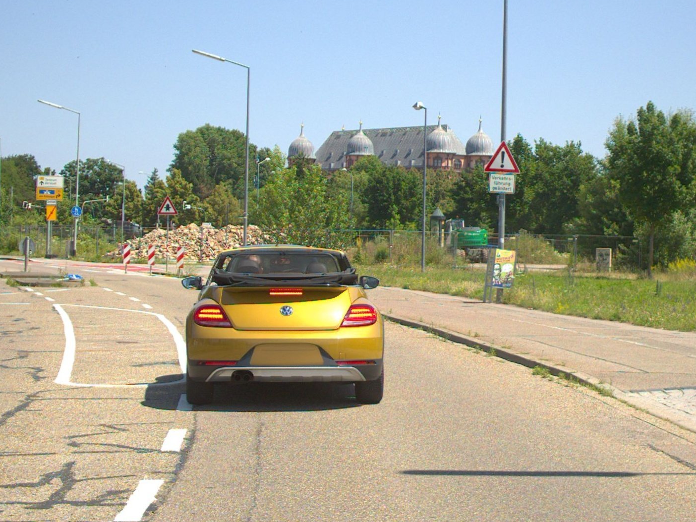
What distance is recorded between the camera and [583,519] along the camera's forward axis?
9.19m

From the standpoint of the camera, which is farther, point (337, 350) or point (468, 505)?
point (337, 350)

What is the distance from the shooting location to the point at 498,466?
11601 mm

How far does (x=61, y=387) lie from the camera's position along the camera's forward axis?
17575 mm

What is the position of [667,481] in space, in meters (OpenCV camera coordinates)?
(2.07, 1.41, 10.91)

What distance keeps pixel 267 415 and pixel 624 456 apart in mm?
3722

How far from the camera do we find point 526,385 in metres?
17.8

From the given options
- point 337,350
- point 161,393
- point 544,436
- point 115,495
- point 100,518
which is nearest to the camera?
point 100,518

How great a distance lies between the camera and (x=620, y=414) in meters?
15.2

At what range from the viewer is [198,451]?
40.6 ft

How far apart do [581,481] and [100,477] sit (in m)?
3.13

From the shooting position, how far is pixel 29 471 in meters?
11.4

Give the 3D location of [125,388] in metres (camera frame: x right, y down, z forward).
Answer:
(-2.26, 1.29, 17.34)

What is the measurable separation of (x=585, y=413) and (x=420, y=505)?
5.58 meters

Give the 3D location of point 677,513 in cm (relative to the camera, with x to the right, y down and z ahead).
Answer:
(188, 143, 966)

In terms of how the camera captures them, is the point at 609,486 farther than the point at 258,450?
No

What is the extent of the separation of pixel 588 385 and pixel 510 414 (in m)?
2.77

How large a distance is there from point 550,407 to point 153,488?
590cm

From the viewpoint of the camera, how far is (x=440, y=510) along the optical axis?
9608 millimetres

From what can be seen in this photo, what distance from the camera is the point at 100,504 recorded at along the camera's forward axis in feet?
32.7

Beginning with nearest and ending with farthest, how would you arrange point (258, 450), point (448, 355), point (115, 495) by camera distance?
point (115, 495), point (258, 450), point (448, 355)

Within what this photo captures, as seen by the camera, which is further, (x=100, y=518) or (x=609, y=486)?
(x=609, y=486)

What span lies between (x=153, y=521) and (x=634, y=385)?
28.3 ft
